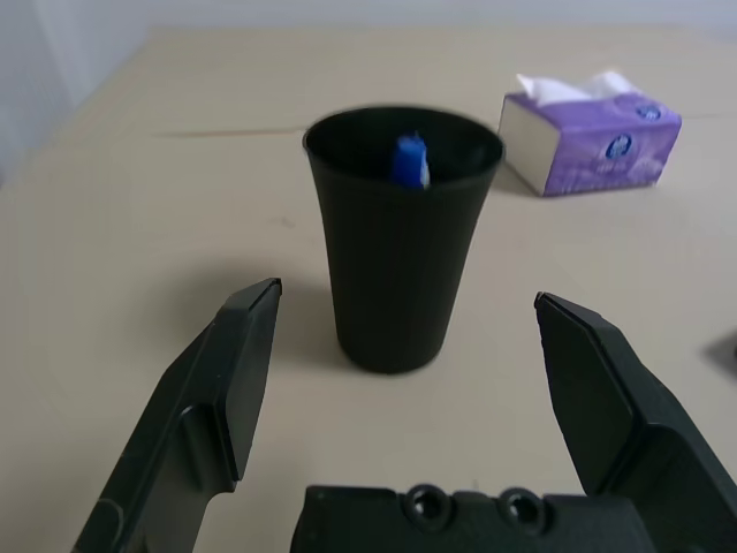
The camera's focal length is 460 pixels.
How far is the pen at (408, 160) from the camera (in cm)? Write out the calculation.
Physical size ≈ 1.6 cm
Edge pixels: (393, 160), (426, 160)
Apparent size = 426 − 393 = 33 px
Distance from the camera = focal length × physical size / apparent size = 460 × 1.6 / 33 = 22.3 cm
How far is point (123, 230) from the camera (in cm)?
36.4
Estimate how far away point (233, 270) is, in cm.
32.5
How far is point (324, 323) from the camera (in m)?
0.286
